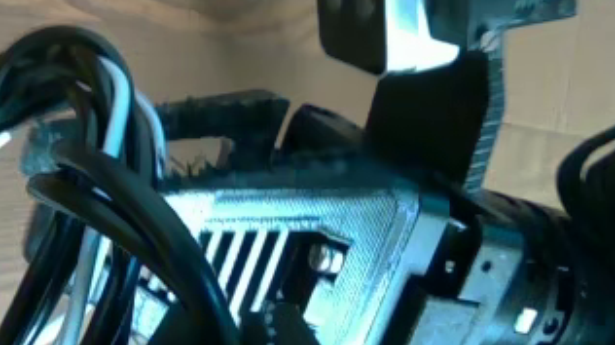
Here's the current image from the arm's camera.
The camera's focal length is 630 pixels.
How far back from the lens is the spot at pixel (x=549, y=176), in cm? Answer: I'd say 88.2cm.
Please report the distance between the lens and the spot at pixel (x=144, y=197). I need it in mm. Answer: Somewhere near 96mm.
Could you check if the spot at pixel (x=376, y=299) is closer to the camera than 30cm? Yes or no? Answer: yes
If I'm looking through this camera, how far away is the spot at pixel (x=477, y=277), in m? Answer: The spot at pixel (x=477, y=277) sits about 0.150m away.
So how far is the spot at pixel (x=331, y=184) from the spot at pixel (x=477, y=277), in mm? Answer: 40mm
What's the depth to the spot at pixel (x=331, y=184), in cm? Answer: The spot at pixel (x=331, y=184) sits about 14.0cm away.
